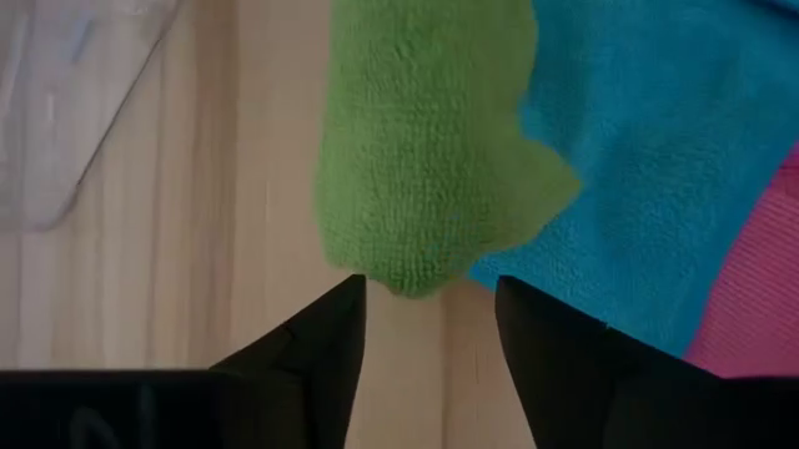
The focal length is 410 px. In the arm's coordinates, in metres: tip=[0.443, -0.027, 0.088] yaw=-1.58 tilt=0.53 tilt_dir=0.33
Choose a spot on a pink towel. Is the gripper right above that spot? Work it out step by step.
Pink towel: pixel (744, 344)
Where the gripper would land: (439, 298)
Offset right in the picture ~ 0.095 m
Offset up in the picture ~ -0.016 m
Picture right, in the arm's axes = (cos(yaw), sin(yaw)) = (cos(-1.58), sin(-1.58)) = (-0.009, -1.000)
Picture up, in the arm's axes = (-sin(yaw), cos(yaw)) = (1.000, -0.009)
Move = offset right * picture right + offset up * picture up = 0.095 * (-0.009, -1.000) + (-0.016) * (1.000, -0.009) = (-0.017, -0.095) m
Goal = tip + move = (0.443, -0.027) + (-0.017, -0.095) = (0.426, -0.122) m
Length of the move = sqrt((-0.017)**2 + (-0.095)**2) = 0.097 m
Lined up (within 0.02 m)? 0.097 >= 0.02, so no
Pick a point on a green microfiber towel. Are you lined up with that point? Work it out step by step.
Green microfiber towel: pixel (442, 191)
Where the gripper would land: (439, 298)
Offset right in the picture ~ 0.003 m
Offset up in the picture ~ 0.025 m
Picture right, in the arm's axes = (cos(yaw), sin(yaw)) = (cos(-1.58), sin(-1.58)) = (-0.009, -1.000)
Picture up, in the arm's axes = (-sin(yaw), cos(yaw)) = (1.000, -0.009)
Move = offset right * picture right + offset up * picture up = 0.003 * (-0.009, -1.000) + 0.025 * (1.000, -0.009) = (0.025, -0.003) m
Goal = tip + move = (0.443, -0.027) + (0.025, -0.003) = (0.468, -0.030) m
Length of the move = sqrt(0.025**2 + (-0.003)**2) = 0.025 m
Lined up (within 0.02 m)? 0.025 >= 0.02, so no
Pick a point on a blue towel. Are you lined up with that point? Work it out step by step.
Blue towel: pixel (662, 105)
Where the gripper would land: (439, 298)
Offset right in the picture ~ 0.084 m
Offset up in the picture ~ 0.075 m
Picture right, in the arm's axes = (cos(yaw), sin(yaw)) = (cos(-1.58), sin(-1.58)) = (-0.009, -1.000)
Picture up, in the arm's axes = (-sin(yaw), cos(yaw)) = (1.000, -0.009)
Move = offset right * picture right + offset up * picture up = 0.084 * (-0.009, -1.000) + 0.075 * (1.000, -0.009) = (0.074, -0.085) m
Goal = tip + move = (0.443, -0.027) + (0.074, -0.085) = (0.517, -0.112) m
Length of the move = sqrt(0.074**2 + (-0.085)**2) = 0.113 m
Lined up (within 0.02 m)? 0.113 >= 0.02, so no
